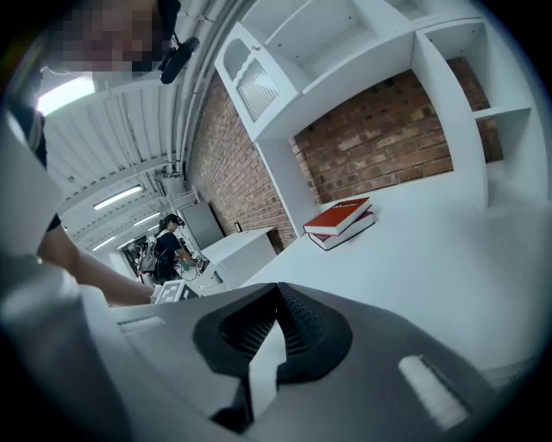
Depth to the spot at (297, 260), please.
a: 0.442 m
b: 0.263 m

a

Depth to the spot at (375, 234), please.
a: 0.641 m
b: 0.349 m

b

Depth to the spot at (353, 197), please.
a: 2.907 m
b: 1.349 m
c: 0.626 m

c

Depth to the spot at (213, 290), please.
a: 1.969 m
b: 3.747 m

a

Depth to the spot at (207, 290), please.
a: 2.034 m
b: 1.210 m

a

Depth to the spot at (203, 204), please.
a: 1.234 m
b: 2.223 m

b

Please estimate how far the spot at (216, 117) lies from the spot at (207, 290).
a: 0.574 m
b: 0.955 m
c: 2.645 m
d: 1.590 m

c

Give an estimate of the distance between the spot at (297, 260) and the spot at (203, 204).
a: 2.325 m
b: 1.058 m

a

